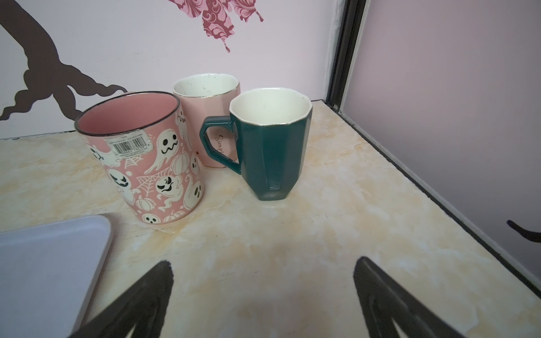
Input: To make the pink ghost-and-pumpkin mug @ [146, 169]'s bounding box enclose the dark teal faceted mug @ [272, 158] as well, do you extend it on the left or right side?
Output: Right.
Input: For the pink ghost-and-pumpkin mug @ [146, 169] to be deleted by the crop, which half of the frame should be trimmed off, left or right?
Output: Left.
